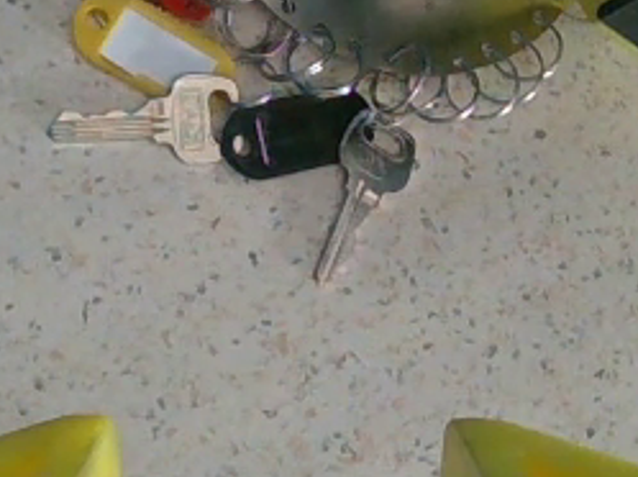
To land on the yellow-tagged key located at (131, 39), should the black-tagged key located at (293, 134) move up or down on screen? up
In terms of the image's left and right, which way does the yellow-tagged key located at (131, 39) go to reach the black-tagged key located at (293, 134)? right
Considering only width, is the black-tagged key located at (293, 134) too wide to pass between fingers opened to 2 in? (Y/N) N
